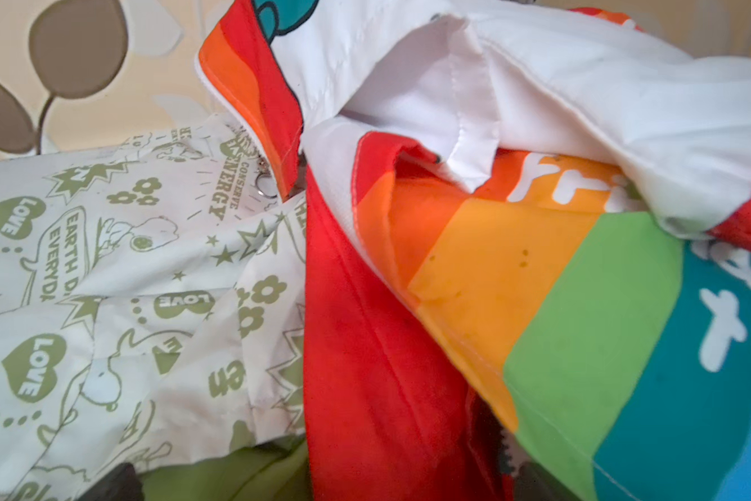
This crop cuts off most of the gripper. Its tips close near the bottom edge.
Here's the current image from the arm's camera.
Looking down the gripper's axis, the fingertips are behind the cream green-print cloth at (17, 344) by 8.1 centimetres.
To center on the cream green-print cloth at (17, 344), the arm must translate left.
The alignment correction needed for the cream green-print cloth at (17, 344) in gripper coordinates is 13.9 centimetres to the left and 2.0 centimetres down.
